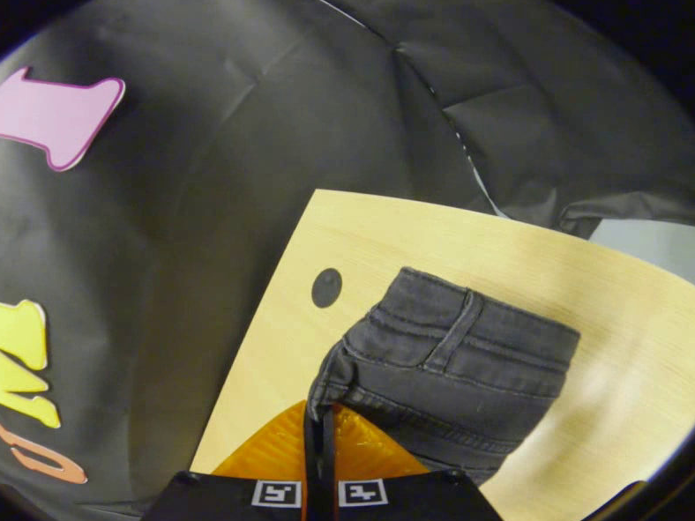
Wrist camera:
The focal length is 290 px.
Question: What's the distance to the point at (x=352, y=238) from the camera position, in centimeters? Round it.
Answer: Its depth is about 37 cm.

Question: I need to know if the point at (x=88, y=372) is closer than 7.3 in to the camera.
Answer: no

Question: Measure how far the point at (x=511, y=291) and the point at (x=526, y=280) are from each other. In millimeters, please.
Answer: ~16 mm

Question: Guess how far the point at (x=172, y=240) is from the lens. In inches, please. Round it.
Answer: The camera is 14 in from the point at (x=172, y=240).

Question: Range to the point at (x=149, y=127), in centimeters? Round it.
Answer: Estimated at 29 cm.

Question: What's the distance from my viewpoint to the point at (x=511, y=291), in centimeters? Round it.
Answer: 20 cm.

